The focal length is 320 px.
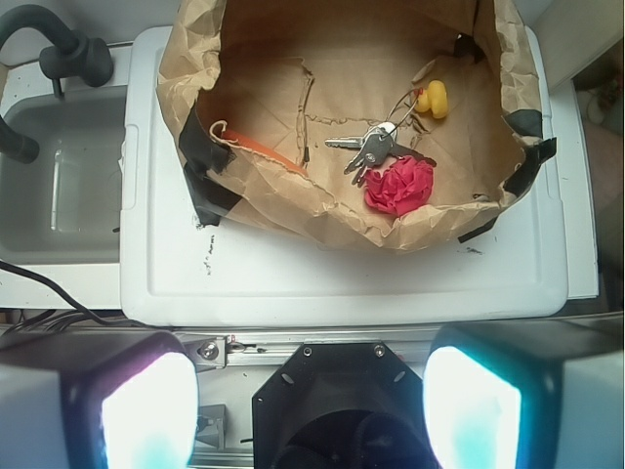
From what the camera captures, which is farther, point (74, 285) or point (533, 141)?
point (74, 285)

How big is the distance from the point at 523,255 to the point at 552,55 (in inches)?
7.58

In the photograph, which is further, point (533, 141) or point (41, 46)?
point (41, 46)

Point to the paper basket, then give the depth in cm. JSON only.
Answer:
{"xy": [283, 191], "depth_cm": 17.0}

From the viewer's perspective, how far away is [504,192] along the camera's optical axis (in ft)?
0.56

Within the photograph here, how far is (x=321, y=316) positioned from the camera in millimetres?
280

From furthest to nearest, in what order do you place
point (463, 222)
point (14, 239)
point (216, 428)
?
point (14, 239)
point (216, 428)
point (463, 222)

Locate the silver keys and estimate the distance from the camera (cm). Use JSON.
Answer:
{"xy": [369, 148], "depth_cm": 28.6}

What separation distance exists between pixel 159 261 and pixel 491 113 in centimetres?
32.6

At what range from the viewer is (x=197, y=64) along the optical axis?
0.19 meters

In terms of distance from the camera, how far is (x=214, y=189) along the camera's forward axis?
0.22 meters

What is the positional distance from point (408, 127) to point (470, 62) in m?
0.08

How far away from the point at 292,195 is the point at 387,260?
0.15 metres

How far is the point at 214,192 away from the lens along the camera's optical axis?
22.0 centimetres

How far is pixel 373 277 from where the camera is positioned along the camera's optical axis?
28.3 cm

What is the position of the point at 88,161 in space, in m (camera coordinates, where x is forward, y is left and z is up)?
(0.361, 0.242, 0.090)

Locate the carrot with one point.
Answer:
[255,148]

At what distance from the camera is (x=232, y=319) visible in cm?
28.1

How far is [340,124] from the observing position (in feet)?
0.97

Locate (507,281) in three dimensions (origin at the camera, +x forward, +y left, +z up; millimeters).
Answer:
(280, -189, -38)
